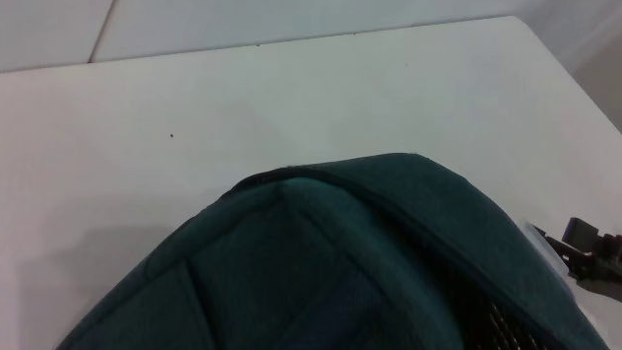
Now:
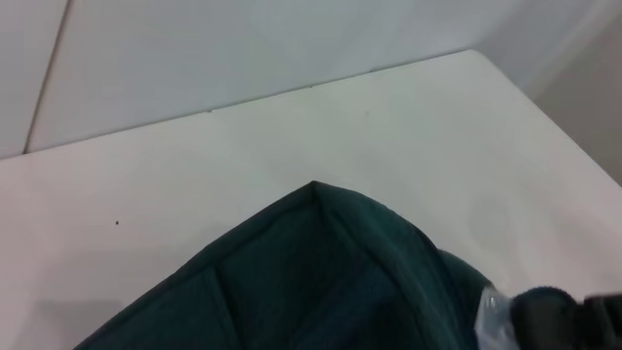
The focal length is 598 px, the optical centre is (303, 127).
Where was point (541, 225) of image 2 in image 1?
[564, 189]
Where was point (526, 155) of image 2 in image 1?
[556, 123]
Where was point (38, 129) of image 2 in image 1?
[104, 41]
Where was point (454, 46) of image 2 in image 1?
[496, 11]
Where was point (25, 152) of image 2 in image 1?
[90, 61]
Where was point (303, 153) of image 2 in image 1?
[342, 95]
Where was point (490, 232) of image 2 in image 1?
[514, 189]
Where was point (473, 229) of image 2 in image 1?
[498, 184]
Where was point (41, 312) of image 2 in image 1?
[100, 202]
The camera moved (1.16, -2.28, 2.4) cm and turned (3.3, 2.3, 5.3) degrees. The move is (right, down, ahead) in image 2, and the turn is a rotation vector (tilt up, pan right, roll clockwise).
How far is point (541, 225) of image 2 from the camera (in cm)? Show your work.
In image 1: (564, 189)
Lens distortion: small
Without the rotation = (564, 189) rotated by (-3.3, -2.3, -5.3) degrees = (544, 200)
Shift in y = 200 − 225 = -25 px
Pixels from centre = 200 − 127 = 73 px
Depth = (focal length × move down − pixels from centre × move ahead) ÷ shift = (598 × (-2.28) − 73 × 2.4) ÷ (-25) = (-1363.44 − 175.2) ÷ (-25) = -1538.64 ÷ (-25) = 61.5 cm
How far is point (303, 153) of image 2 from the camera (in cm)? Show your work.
In image 1: (342, 95)
Lens distortion: small
Without the rotation = (342, 95) rotated by (-3.3, -2.3, -5.3) degrees = (316, 127)
Shift in y = 127 − 153 = -26 px
Pixels from centre = 127 − 127 = 0 px
Depth = (focal length × move down − pixels from centre × move ahead) ÷ shift = (598 × (-2.28) − 0 × 2.4) ÷ (-26) = (-1363.44 − 0) ÷ (-26) = -1363.44 ÷ (-26) = 52.4 cm
